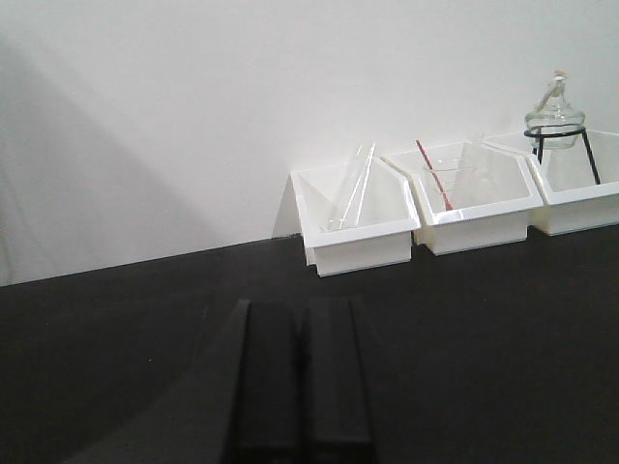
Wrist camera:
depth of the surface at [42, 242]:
82.6 centimetres.
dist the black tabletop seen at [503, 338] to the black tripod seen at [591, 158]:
39.9 centimetres.
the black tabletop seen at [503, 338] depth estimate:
46.0 centimetres.
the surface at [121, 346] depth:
56.5 centimetres.
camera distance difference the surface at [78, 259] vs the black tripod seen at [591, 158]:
12.6 centimetres.
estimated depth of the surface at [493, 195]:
72.7 centimetres.
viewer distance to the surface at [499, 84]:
81.9 centimetres.
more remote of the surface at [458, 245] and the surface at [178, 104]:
The surface at [178, 104].
